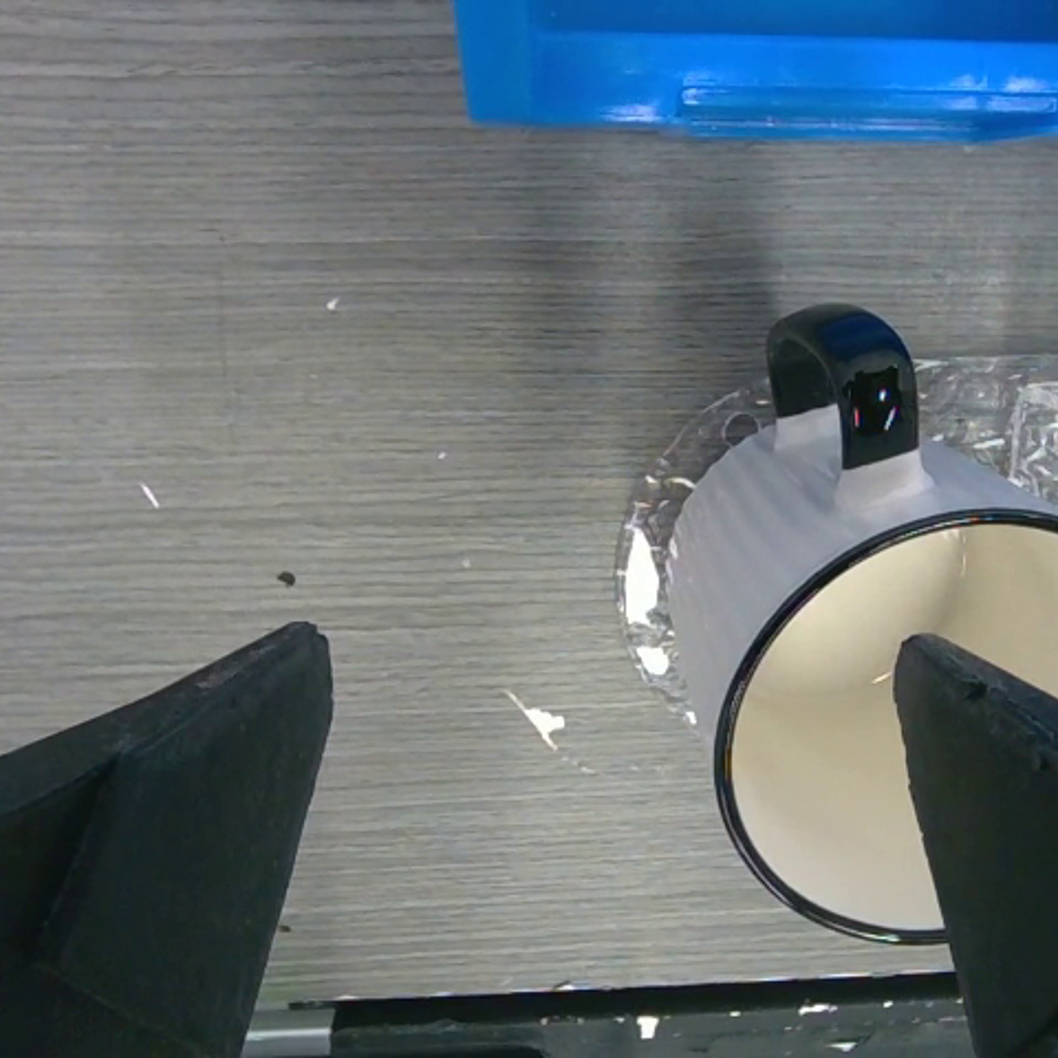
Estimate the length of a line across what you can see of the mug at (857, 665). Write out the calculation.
Actual size ≈ 7.7 cm
Edge pixels: (721, 810), (1021, 491)
Size in the image = √((1021 - 721)² + (810 - 491)²) = 438 px
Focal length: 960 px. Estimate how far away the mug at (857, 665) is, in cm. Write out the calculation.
Distance from the camera = focal length · actual size / size in the image = 960 · 7.7 / 438 = 16.9 cm
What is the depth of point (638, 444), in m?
0.251
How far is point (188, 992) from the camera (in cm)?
10.1
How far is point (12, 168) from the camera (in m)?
0.218
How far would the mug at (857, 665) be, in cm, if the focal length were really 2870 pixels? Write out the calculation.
Distance from the camera = focal length · actual size / size in the image = 2870 · 7.7 / 438 = 50.5 cm
